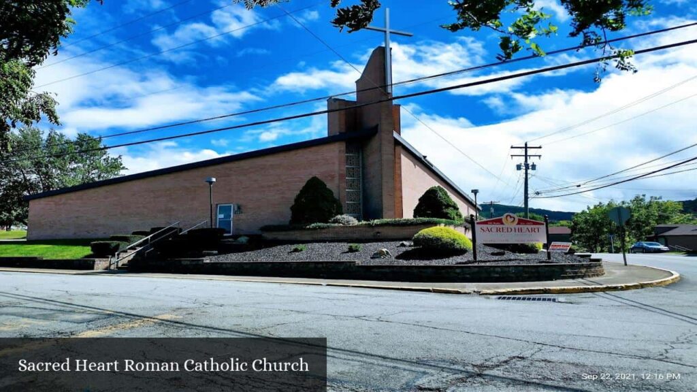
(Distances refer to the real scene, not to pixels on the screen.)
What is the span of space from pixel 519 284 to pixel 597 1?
459 inches

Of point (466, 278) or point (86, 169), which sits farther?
point (86, 169)

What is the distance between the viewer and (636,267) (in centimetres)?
1970

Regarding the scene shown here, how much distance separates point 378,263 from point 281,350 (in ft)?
38.5

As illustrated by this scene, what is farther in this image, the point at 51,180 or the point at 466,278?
the point at 51,180

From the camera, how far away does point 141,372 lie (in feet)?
16.0

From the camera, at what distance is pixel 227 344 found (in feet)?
19.6

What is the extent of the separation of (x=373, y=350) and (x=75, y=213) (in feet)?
116

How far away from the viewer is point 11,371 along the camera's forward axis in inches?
195

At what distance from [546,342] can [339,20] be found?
4.82 metres

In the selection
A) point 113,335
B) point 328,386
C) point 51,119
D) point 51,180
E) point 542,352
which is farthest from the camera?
point 51,180

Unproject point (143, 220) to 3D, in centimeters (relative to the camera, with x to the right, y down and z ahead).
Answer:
(-1394, 165, 3170)

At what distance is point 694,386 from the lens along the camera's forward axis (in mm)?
4391

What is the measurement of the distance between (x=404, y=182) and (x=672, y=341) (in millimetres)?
22327

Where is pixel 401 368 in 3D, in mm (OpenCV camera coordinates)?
(559, 1828, 4930)

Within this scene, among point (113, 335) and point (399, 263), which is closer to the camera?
point (113, 335)

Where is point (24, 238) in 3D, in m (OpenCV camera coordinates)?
(-32.41, 4.26, 46.59)

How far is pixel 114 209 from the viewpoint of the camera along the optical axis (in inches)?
1291

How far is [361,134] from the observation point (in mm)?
26578

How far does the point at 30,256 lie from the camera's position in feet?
84.4

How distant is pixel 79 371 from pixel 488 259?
14.4 meters

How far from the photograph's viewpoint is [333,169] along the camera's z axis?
2675 cm

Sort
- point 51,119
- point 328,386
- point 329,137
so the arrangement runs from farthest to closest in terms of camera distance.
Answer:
point 329,137
point 51,119
point 328,386
